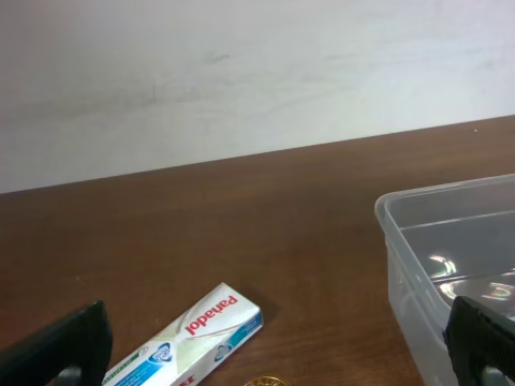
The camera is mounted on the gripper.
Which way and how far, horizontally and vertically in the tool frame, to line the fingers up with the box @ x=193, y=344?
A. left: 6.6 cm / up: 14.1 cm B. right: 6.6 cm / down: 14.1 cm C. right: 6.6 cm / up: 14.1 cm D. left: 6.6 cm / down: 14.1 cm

D

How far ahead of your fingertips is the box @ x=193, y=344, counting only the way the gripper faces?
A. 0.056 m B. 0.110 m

B

